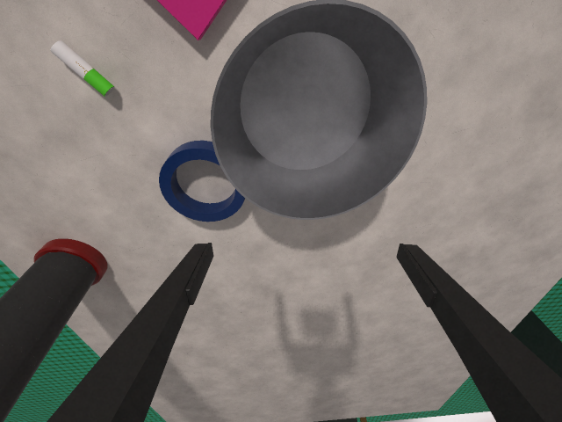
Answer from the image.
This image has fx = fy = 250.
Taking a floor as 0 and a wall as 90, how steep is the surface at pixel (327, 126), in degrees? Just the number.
0
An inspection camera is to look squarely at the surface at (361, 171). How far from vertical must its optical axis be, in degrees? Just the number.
78
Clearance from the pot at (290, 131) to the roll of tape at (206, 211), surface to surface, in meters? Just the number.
0.018
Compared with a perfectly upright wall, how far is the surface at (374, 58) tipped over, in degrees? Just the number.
13
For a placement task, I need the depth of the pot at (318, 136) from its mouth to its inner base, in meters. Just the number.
0.079
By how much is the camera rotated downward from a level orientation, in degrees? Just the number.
54
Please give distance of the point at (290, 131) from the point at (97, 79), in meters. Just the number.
0.196
